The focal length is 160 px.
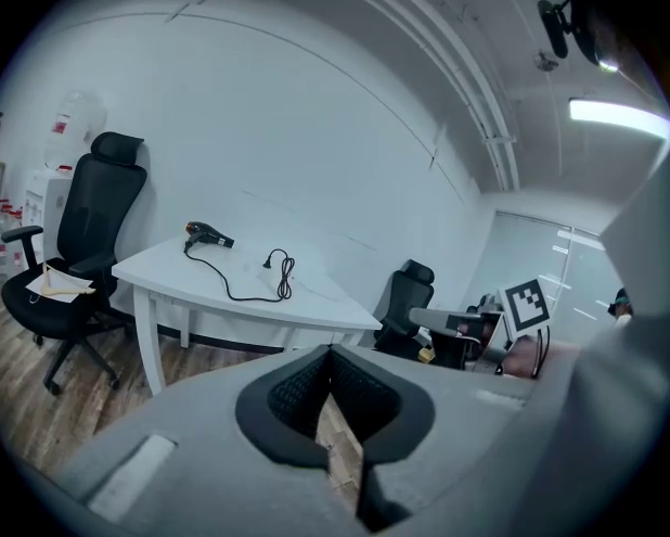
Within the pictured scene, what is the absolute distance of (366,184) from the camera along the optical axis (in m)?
1.075

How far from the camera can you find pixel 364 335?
1578 mm

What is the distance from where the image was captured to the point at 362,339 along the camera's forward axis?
157.8 centimetres

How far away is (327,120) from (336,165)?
301mm

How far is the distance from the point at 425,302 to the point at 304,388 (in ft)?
5.699

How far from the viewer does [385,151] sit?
1051 mm

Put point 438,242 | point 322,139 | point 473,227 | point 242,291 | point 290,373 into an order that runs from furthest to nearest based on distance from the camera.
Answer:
point 473,227
point 438,242
point 322,139
point 242,291
point 290,373

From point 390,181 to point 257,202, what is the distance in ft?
3.217

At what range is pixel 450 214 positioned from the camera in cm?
163.3

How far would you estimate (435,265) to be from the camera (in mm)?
1756

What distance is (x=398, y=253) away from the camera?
1.414m

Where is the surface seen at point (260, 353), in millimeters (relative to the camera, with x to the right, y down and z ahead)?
(-567, 651, 1115)

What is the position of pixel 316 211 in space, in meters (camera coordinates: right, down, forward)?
(-0.118, -0.359, 0.982)

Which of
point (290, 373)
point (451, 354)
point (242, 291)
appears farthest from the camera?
point (242, 291)

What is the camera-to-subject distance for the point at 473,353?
18.1 cm

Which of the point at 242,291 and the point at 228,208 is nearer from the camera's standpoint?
the point at 242,291

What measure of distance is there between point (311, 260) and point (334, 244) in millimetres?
192

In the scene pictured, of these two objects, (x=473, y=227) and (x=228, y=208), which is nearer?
(x=228, y=208)

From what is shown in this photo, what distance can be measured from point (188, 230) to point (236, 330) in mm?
722

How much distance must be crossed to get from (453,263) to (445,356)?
2.312m

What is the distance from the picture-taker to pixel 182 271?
36.6 cm

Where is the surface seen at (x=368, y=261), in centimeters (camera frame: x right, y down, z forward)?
(26.4, -5.2, 128.8)
